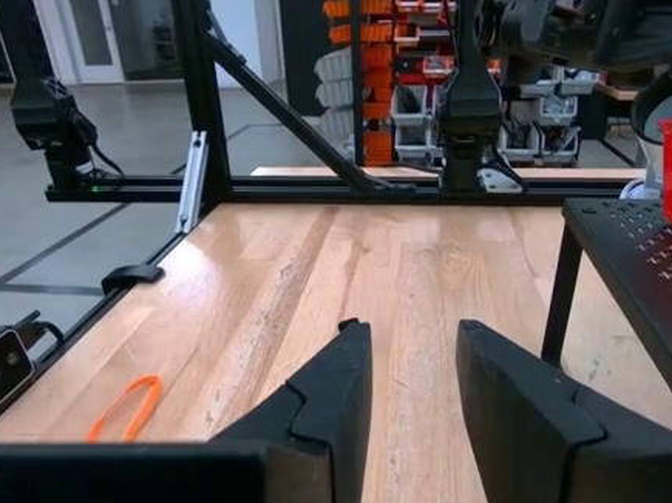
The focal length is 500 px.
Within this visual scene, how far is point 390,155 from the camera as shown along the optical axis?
268.5cm

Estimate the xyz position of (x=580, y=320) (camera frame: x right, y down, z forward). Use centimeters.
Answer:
(21.8, 6.1, 43.3)

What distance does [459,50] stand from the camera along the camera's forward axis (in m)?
0.612

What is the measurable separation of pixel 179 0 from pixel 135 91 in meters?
5.370

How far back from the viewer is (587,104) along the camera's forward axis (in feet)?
6.720

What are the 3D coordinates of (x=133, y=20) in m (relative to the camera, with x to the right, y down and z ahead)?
(-1.993, -2.282, 5.053)

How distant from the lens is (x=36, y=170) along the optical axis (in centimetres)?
404.2

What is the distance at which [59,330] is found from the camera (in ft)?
1.495

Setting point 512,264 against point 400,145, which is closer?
point 512,264

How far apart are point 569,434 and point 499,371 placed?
0.065 feet

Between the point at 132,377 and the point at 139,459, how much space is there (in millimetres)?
406

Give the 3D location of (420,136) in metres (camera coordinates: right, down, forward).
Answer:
(0.429, -0.577, 2.496)

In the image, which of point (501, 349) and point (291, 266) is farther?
point (291, 266)

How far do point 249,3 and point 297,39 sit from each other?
1.430m

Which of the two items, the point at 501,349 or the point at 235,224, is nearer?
the point at 501,349

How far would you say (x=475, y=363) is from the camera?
89 mm

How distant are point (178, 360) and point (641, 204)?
36.8 cm

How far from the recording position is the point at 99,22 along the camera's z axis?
5.016m

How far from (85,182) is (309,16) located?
10.333 feet

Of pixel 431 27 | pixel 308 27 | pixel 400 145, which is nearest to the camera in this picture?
pixel 431 27

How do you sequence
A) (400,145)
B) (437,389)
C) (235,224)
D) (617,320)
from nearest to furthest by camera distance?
1. (437,389)
2. (617,320)
3. (235,224)
4. (400,145)

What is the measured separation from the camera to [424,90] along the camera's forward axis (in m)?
2.471

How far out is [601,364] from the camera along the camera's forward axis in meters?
0.379
